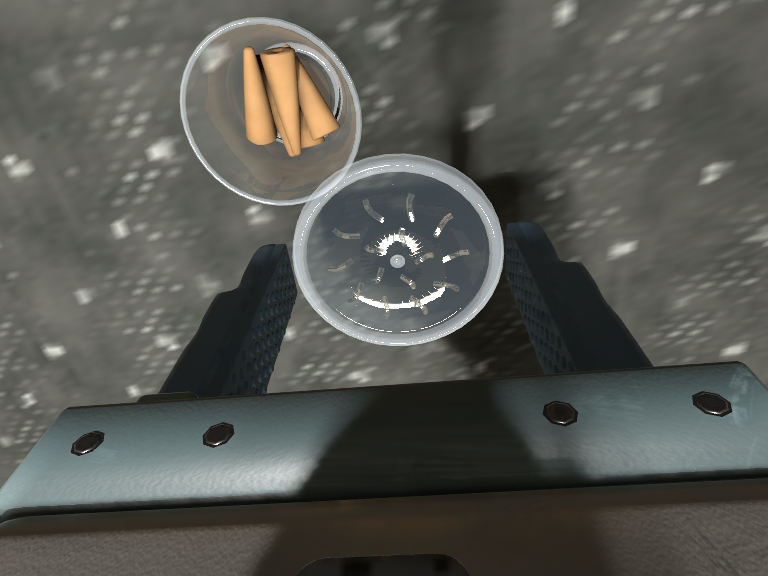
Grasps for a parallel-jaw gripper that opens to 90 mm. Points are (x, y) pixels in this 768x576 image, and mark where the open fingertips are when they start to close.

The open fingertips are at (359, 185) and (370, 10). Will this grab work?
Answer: No

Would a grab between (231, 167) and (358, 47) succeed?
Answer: Yes

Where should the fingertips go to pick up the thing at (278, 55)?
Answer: [[228, 32], [348, 150]]

